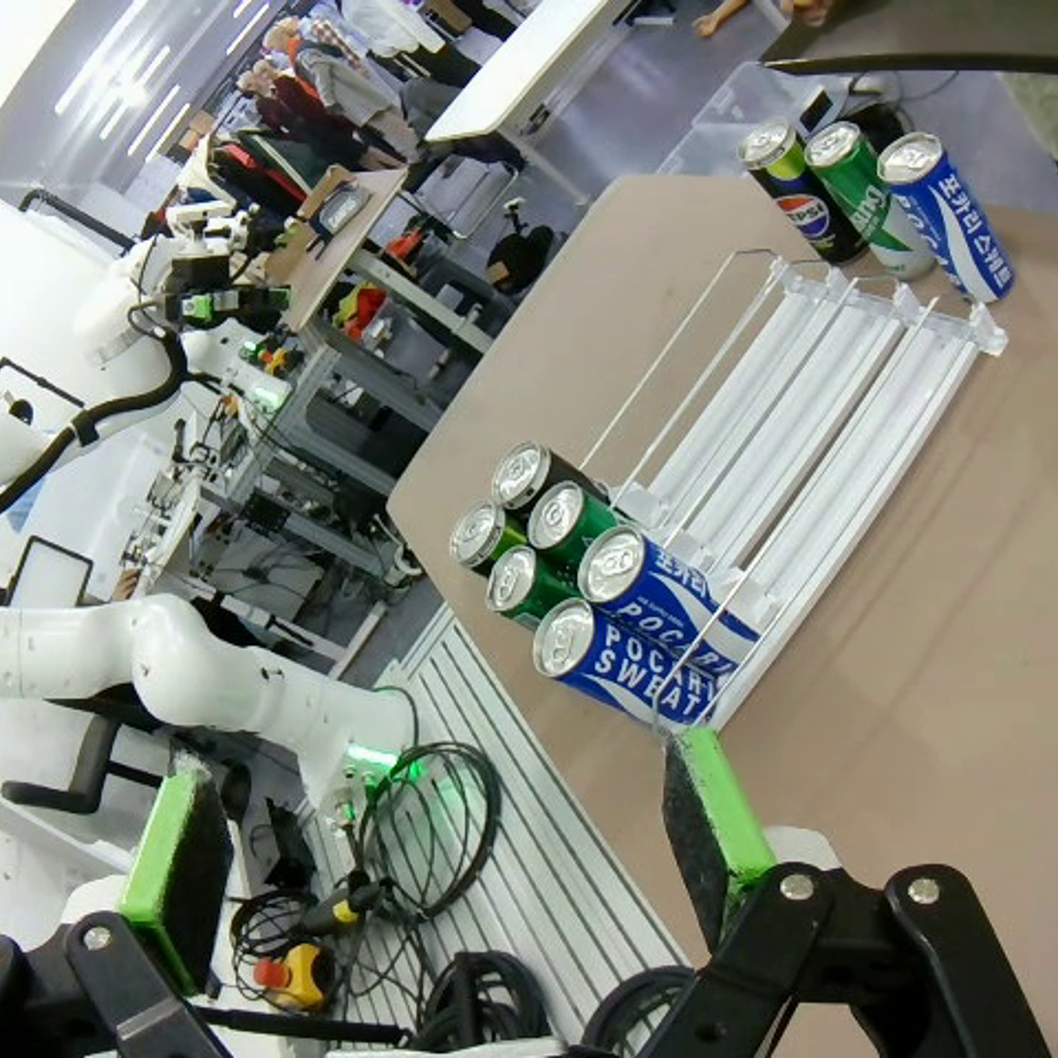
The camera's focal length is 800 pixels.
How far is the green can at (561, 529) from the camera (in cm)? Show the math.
Actual span ≈ 5.2 cm
Edges: (540, 554), (591, 496)
Span in pixels = √((591 - 540)² + (554 - 496)²) = 77 px
Distance from the camera = focal length · actual span / span in pixels = 800 · 5.2 / 77 = 54.0 cm
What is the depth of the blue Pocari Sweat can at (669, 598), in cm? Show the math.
Actual span ≈ 5.1 cm
Edges: (646, 634), (691, 567)
Span in pixels = √((691 - 646)² + (634 - 567)²) = 81 px
Distance from the camera = focal length · actual span / span in pixels = 800 · 5.1 / 81 = 50.4 cm
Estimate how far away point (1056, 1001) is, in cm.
28.6
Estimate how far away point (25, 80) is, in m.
3.026
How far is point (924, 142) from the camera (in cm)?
43.8
